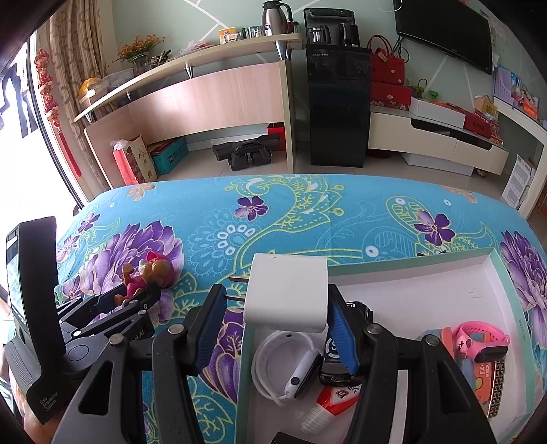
Work out how far the spot at (186, 258) is from the camera's viewpoint. -> 9.1 inches
Could you estimate how far the spot at (256, 272) is from the camera? -> 4.3 inches
From this vantage point, how far off is the spot at (108, 174)? -> 41.2 inches
For the log: distance between the spot at (217, 99) and the spot at (240, 243)? -> 49.0 inches
